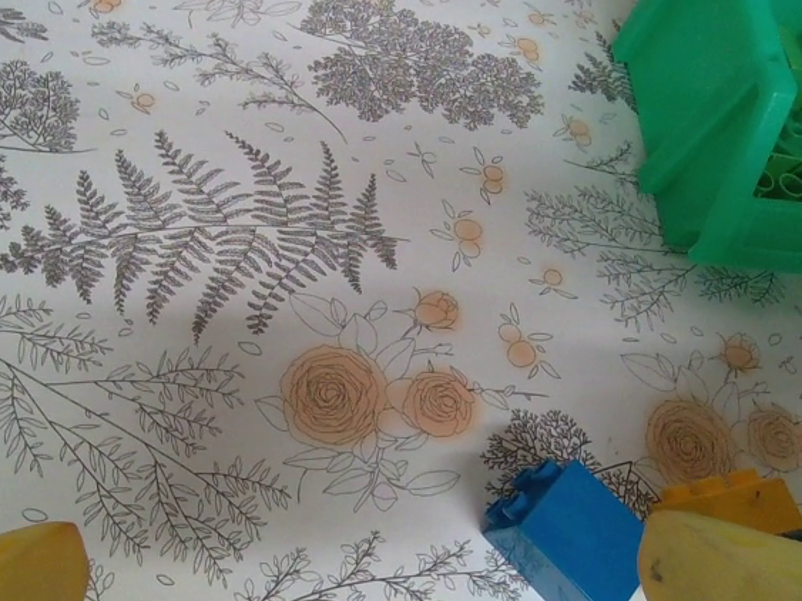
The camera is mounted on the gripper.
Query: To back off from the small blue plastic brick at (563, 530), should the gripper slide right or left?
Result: Left
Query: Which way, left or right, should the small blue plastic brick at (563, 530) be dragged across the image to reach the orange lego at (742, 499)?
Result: Right
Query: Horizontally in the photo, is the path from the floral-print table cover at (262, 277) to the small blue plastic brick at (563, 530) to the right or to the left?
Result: Right
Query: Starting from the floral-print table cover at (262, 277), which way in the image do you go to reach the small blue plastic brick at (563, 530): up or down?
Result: Down
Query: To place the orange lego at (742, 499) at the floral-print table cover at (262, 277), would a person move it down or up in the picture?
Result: Up
